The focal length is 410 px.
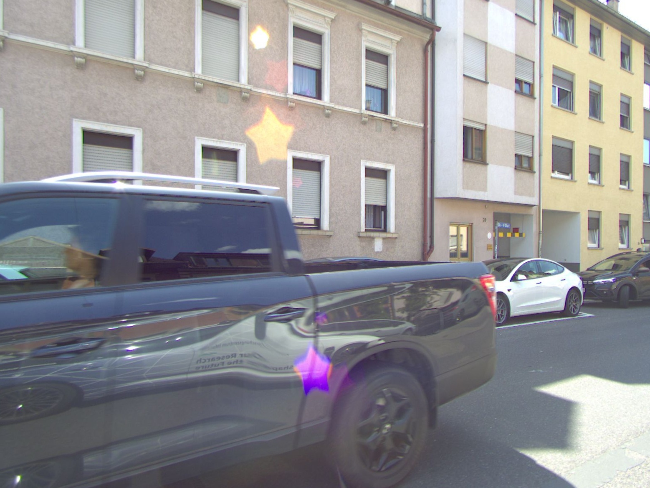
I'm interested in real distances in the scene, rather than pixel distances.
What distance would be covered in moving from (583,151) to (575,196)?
2.09 metres

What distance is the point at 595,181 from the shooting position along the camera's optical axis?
19.5m

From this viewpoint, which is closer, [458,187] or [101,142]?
[101,142]

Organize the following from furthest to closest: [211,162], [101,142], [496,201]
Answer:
[496,201] → [211,162] → [101,142]

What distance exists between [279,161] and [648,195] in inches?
890

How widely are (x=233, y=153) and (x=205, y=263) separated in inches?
309

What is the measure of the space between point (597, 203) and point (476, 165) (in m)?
9.35

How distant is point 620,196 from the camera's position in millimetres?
20697

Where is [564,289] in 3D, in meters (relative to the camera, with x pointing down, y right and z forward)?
(1.08, 5.90, 10.42)

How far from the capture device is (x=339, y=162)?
37.5 ft

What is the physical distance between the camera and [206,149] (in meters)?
9.54

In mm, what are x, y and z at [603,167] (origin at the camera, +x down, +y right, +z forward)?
(-3380, 12840, 19639)

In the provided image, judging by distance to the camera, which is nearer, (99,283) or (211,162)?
(99,283)

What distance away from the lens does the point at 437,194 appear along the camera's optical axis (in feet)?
43.8

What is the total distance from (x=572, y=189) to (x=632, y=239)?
609 centimetres

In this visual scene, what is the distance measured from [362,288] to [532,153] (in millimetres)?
15518

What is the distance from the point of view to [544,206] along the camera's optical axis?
16970 millimetres

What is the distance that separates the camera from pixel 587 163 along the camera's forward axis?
63.3 feet

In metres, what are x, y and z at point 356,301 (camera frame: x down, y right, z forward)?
(0.34, 0.19, 2.53)

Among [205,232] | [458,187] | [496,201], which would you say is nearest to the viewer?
[205,232]

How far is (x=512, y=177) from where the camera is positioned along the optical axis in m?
15.0

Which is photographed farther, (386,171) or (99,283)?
(386,171)

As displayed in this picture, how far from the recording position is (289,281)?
2.35 meters
